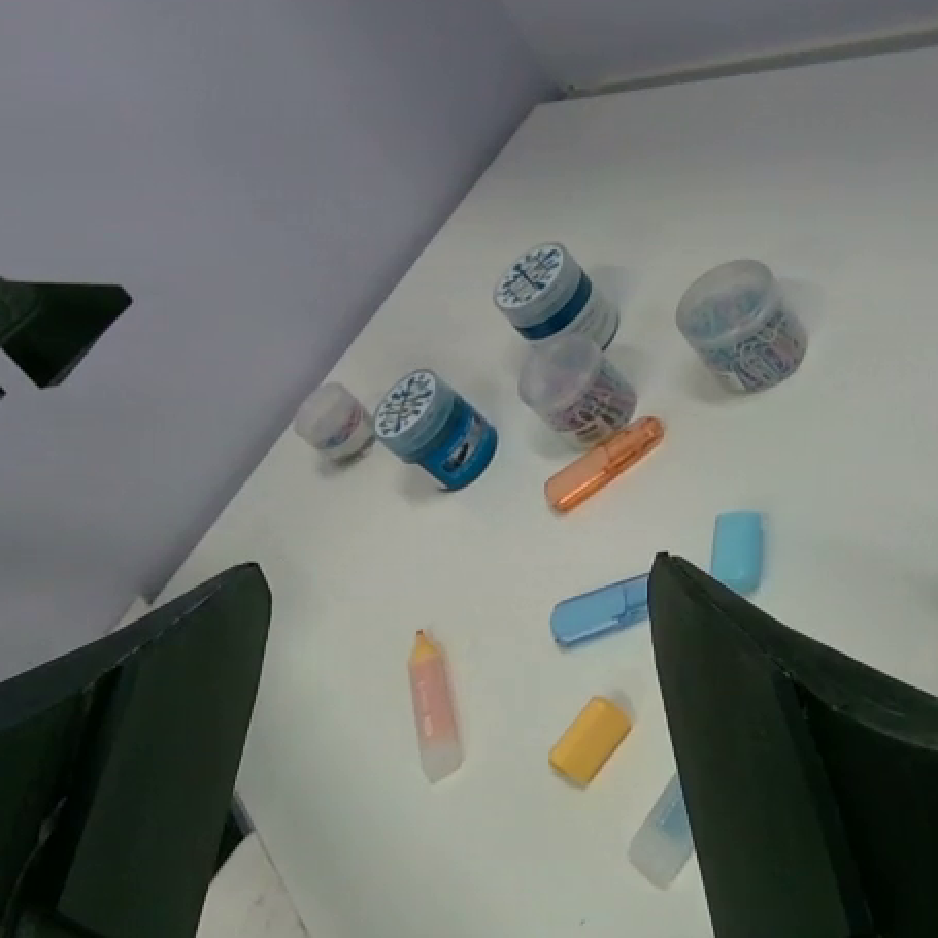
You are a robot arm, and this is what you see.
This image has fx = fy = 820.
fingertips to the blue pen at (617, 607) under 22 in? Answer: Yes
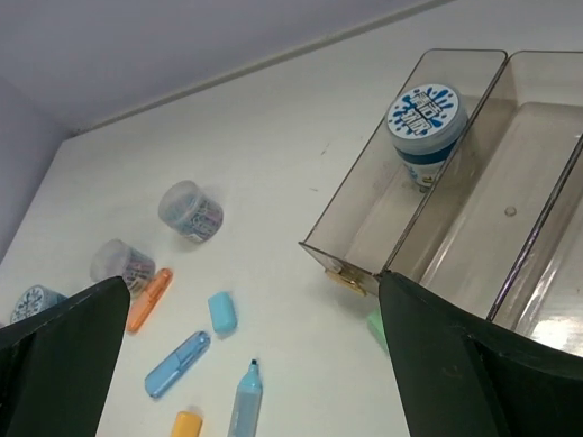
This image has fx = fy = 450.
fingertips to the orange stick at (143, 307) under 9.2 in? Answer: No
